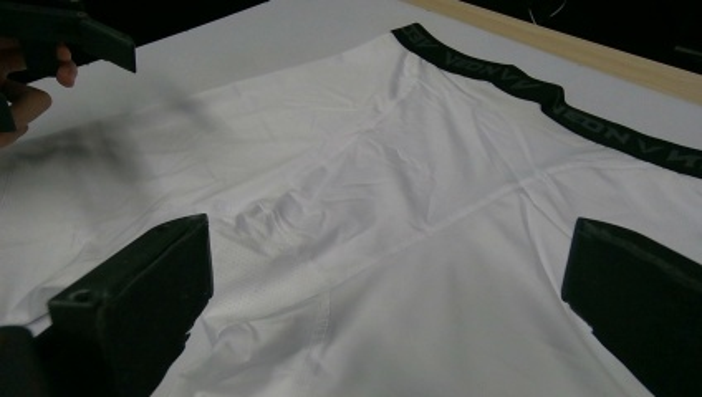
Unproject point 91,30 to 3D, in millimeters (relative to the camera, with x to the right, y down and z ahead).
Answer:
(-181, -118, 250)

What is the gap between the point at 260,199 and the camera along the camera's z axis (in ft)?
0.856

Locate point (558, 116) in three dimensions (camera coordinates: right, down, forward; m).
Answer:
(0.170, -0.067, 0.293)

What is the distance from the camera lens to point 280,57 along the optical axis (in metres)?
0.408

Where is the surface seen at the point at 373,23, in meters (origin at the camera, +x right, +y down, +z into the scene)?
(0.028, -0.218, 0.448)

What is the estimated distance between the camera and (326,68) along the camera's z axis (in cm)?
38.2

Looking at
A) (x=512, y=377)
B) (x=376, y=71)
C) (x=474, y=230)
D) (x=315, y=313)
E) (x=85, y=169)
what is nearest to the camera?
(x=512, y=377)

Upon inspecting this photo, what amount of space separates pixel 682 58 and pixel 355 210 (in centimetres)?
172.1

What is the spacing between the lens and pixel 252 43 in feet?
1.434

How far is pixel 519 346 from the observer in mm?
181

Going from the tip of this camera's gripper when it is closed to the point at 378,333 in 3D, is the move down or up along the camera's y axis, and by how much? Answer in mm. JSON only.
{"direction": "down", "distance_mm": 65}

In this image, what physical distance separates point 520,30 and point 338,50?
0.239m

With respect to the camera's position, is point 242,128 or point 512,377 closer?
point 512,377

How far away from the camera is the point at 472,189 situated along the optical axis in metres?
0.251

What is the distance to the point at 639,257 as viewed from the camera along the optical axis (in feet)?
0.222

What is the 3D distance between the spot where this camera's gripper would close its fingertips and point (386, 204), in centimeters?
13.7

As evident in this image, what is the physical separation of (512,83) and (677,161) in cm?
13.3

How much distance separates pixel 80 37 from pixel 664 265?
338 millimetres

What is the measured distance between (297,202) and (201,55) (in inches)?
11.09

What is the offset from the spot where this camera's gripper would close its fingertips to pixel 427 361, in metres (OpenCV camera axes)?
(0.030, 0.075, 0.067)

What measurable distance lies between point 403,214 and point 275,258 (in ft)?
0.288

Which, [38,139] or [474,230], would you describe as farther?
[38,139]

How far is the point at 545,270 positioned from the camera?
0.207 metres

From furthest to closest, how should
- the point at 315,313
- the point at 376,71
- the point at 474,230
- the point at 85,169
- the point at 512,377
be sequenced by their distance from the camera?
the point at 376,71 > the point at 85,169 > the point at 474,230 > the point at 315,313 > the point at 512,377

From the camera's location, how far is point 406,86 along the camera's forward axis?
34.4 centimetres

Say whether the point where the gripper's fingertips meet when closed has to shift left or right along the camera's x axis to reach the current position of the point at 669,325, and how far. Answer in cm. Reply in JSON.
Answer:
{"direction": "right", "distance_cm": 4.8}

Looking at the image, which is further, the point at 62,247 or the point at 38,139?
the point at 38,139
